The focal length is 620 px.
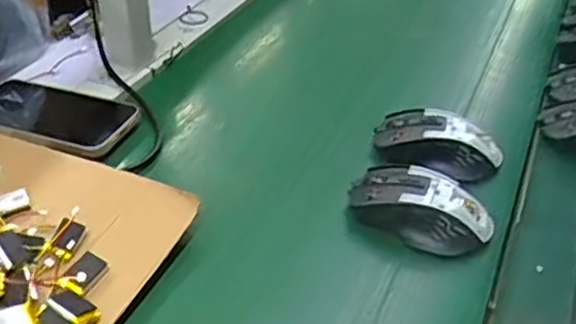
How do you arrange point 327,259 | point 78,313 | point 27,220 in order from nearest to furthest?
point 78,313 → point 27,220 → point 327,259

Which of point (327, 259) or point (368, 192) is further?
point (327, 259)

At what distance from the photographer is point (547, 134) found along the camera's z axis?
0.591 metres

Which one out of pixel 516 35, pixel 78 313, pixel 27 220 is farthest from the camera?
pixel 516 35

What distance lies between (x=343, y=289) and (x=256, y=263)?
0.091 m

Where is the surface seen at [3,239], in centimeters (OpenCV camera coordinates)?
(-19.8, 5.4, 42.9)

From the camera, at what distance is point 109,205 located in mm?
478

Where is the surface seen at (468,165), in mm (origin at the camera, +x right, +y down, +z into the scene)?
(165, 3, 561)

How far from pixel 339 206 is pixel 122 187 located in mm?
194

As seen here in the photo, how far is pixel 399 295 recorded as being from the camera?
0.459m

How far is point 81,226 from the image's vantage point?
46.2 centimetres

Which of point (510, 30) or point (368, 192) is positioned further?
point (510, 30)

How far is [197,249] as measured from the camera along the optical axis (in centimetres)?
61.8

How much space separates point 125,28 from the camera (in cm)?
65.4

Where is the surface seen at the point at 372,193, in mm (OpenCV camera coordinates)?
(70, 26, 508)

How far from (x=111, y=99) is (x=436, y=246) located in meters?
0.351

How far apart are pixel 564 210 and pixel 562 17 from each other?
376 mm

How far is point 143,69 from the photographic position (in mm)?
702

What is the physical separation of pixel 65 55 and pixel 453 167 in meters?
0.475

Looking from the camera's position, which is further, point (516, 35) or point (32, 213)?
point (516, 35)

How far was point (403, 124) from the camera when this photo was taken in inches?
23.09

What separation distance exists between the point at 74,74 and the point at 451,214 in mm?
439

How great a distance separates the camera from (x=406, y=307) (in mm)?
456
